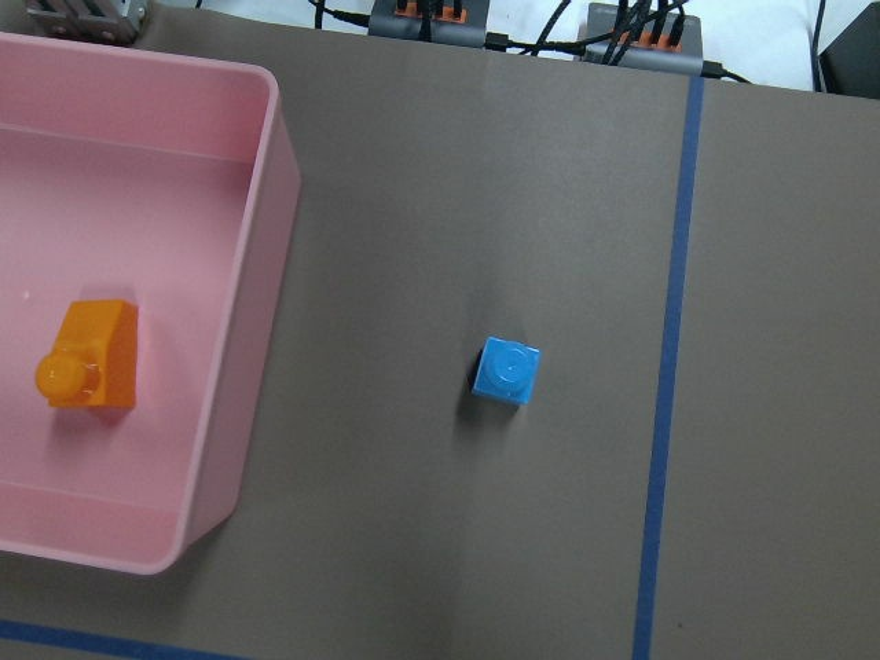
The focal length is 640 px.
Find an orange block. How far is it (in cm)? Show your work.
Position in the image: (90, 367)
Edge pixels: (51, 353), (136, 353)
Apparent size = 136 - 51 = 85 px
Actual size ~ 4.9 cm
Distance from the camera = focal length * actual size / apparent size = 640 * 4.9 / 85 = 36.9 cm
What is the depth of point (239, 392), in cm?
33.9
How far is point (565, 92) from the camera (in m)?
0.42
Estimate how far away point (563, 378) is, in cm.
39.1
